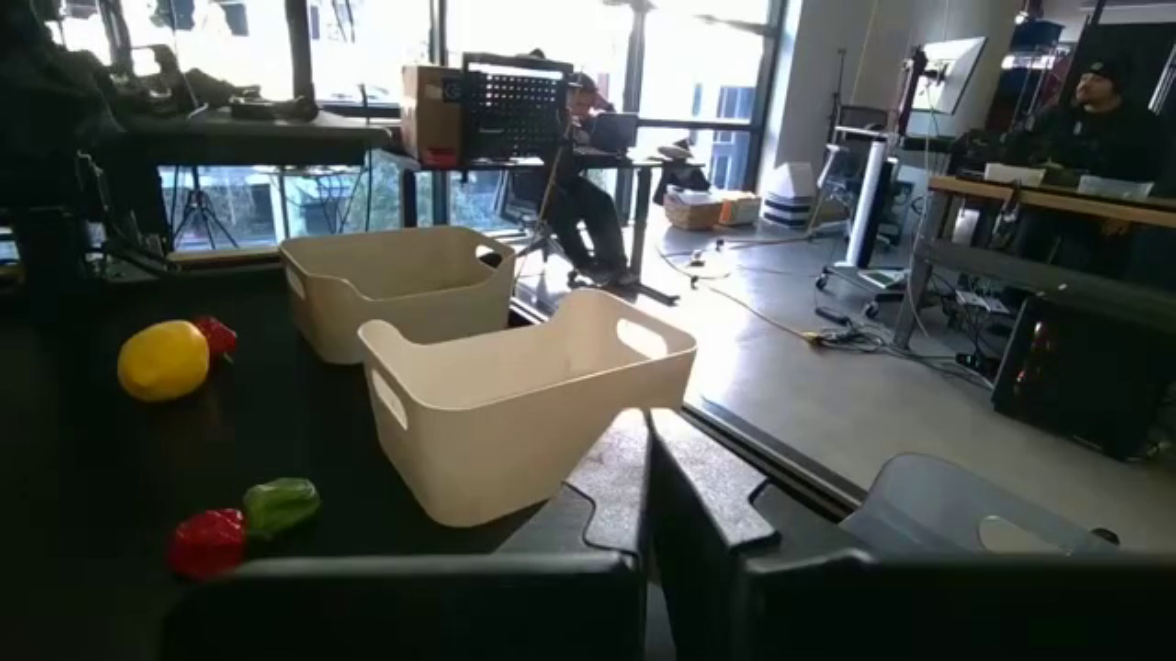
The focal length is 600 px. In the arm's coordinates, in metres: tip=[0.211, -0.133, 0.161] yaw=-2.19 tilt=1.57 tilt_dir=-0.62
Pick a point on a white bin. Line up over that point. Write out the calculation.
White bin: at (524, 414)
Going straight down, the gripper lands: below the picture
Offset right in the picture: about -0.040 m
Offset up in the picture: about 0.182 m
Picture right, in the arm's axes = (cos(yaw), sin(yaw)) = (cos(-2.19), sin(-2.19)) = (-0.580, -0.814)
Picture up, in the arm's axes = (-sin(yaw), cos(yaw)) = (0.814, -0.580)
Move = offset right * picture right + offset up * picture up = -0.040 * (-0.580, -0.814) + 0.182 * (0.814, -0.580) = (0.171, -0.073) m
Target = tip + move = (0.211, -0.133) + (0.171, -0.073) = (0.382, -0.206) m
Length of the move = sqrt(0.171^2 + (-0.073)^2) = 0.186 m
Lined up already (within 0.02 m)? 0.186 >= 0.02, so no
